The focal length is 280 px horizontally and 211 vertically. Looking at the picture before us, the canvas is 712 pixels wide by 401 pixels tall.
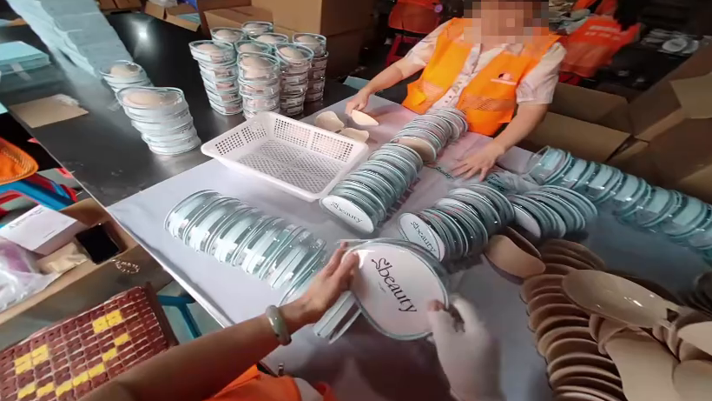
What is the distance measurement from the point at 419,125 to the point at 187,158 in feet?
2.796

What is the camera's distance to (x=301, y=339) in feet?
1.969

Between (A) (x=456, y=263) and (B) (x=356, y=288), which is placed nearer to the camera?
(B) (x=356, y=288)

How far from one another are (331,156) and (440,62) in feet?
1.933

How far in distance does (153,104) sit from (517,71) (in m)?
1.102

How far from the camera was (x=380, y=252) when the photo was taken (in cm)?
43.4

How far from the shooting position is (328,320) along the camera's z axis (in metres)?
0.525

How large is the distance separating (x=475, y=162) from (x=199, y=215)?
827 mm

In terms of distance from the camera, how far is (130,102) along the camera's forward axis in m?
0.657

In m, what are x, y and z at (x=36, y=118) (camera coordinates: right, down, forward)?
(-1.227, -0.405, 0.874)

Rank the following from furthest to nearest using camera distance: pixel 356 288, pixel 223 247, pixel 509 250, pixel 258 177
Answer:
pixel 258 177 → pixel 509 250 → pixel 223 247 → pixel 356 288

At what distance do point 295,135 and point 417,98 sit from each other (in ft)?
1.831

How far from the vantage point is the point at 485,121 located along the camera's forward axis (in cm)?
107.0

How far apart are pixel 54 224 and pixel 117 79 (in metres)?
0.721

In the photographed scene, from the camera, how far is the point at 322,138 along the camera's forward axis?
2.864ft

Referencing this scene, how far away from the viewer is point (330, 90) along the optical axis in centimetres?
253.2

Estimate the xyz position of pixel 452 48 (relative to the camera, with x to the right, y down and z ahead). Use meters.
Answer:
(0.329, -0.677, 0.859)

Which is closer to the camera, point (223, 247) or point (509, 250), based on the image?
point (223, 247)

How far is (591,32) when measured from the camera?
2.220 m

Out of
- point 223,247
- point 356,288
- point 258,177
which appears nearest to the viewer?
point 356,288

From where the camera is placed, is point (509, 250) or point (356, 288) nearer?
point (356, 288)

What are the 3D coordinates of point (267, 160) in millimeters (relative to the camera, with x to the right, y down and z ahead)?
(-304, -179, 904)

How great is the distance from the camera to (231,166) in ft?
2.625
